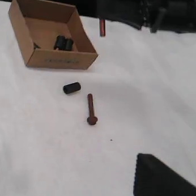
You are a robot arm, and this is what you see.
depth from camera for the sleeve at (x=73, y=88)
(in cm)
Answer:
56.1
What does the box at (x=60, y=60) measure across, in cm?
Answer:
16.4
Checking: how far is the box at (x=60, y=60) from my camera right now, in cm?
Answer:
56.7
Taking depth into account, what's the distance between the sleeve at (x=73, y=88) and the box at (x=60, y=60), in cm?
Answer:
6.3
